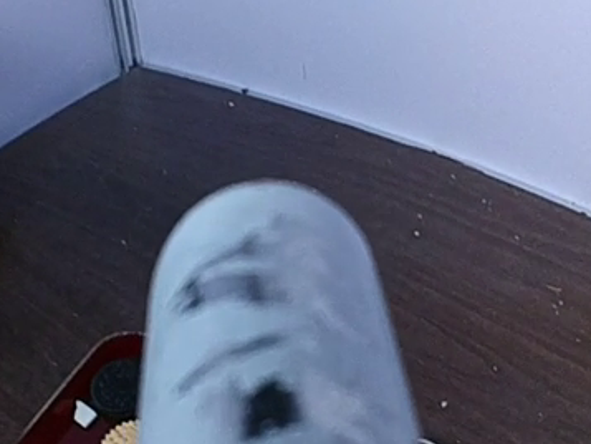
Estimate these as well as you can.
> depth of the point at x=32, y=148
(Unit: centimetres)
62.9 centimetres
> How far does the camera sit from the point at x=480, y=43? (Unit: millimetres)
536 millimetres
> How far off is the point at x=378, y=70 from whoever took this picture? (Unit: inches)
24.5 inches
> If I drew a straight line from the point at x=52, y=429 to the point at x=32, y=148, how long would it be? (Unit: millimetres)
405 millimetres
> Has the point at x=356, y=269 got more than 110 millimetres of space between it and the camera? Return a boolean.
False
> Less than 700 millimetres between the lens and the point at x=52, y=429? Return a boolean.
True
